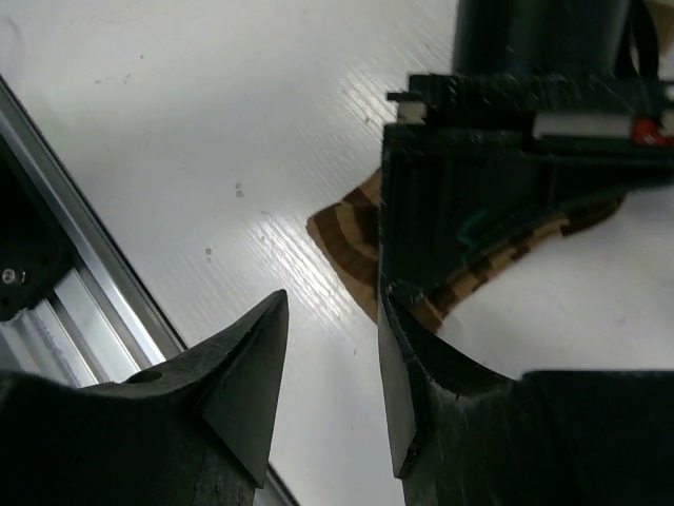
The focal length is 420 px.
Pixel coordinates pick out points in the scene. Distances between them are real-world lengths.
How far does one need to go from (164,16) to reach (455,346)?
27.0 cm

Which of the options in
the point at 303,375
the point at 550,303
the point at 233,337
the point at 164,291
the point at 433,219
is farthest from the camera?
the point at 164,291

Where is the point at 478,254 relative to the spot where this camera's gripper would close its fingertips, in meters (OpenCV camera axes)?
(0.062, -0.017, 0.026)

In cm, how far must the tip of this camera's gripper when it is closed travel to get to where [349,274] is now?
6.0

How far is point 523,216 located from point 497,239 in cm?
1.4

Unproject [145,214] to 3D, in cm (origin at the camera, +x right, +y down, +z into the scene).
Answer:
(-12.5, -2.3, 25.7)

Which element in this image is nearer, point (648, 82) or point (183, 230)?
point (648, 82)

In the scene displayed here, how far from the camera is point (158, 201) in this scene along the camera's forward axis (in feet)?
0.838

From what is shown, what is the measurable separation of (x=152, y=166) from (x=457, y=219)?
0.194m

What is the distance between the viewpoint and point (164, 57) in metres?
0.264

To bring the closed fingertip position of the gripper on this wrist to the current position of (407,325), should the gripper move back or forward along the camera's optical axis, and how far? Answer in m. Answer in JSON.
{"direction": "back", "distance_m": 0.042}

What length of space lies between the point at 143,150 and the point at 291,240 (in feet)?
0.387

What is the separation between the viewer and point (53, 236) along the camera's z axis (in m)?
0.259

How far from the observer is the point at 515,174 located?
0.155 meters

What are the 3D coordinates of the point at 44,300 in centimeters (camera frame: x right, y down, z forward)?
(-19.8, 3.3, 26.9)

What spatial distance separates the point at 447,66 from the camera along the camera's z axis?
218 millimetres

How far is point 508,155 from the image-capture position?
14.7cm

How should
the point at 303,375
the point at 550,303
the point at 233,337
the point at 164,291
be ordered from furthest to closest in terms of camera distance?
the point at 164,291 → the point at 303,375 → the point at 550,303 → the point at 233,337

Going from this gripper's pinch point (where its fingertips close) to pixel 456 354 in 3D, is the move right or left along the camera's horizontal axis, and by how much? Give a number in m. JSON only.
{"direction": "right", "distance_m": 0.029}

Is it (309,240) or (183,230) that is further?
(183,230)

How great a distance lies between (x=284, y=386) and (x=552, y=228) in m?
0.159

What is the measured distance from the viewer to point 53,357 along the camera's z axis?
26.1 cm

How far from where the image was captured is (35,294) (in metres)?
0.261

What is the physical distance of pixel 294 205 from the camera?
23.4 centimetres

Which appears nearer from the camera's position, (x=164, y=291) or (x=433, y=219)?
(x=433, y=219)

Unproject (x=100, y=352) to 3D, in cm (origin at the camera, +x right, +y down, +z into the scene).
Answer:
(-15.2, 6.3, 25.4)

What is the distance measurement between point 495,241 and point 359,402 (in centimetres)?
10.9
